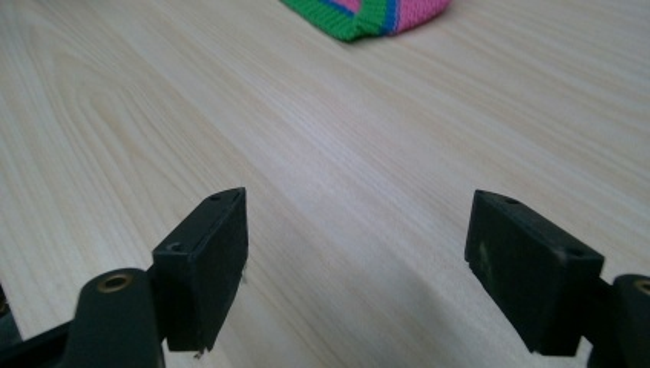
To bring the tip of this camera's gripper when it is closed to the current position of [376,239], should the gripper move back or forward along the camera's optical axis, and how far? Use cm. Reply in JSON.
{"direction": "forward", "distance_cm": 1.9}

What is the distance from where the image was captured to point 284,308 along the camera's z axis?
4.71 inches

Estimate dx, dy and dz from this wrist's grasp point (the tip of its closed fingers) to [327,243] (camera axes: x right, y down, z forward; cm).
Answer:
(-0.8, 1.7, 2.0)

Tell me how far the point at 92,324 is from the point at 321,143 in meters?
0.120

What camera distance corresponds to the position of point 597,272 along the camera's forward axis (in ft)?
0.203

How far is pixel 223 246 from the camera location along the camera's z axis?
0.255ft

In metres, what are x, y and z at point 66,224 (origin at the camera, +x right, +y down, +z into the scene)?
(-0.111, 0.018, 0.143)

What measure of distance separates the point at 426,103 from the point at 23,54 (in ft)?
0.809

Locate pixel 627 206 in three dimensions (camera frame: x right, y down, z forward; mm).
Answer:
(122, 9, 133)

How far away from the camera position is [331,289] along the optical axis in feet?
0.402

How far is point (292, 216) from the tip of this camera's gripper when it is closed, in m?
0.035

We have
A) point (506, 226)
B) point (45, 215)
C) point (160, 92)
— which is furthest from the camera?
point (160, 92)

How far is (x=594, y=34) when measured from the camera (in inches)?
7.44

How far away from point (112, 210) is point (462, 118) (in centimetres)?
16.6

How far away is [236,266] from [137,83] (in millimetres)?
152

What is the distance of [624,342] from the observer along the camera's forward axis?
0.174 ft

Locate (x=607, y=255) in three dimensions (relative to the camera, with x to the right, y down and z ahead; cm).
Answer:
(10.6, 2.7, 12.3)

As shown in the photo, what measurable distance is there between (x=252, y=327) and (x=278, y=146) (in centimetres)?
8.0

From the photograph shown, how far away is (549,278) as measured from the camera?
6.6 centimetres

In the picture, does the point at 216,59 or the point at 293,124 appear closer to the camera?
the point at 293,124

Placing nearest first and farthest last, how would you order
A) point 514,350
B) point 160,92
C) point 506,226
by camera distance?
1. point 506,226
2. point 514,350
3. point 160,92

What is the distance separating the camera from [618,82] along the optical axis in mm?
169

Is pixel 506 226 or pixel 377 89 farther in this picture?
pixel 377 89

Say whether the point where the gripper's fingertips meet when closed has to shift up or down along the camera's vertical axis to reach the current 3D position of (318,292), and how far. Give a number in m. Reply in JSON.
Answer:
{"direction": "down", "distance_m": 0.033}

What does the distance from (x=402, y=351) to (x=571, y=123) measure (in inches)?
5.22

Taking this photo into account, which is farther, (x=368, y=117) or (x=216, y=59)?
(x=216, y=59)

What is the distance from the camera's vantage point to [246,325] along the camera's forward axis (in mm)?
117
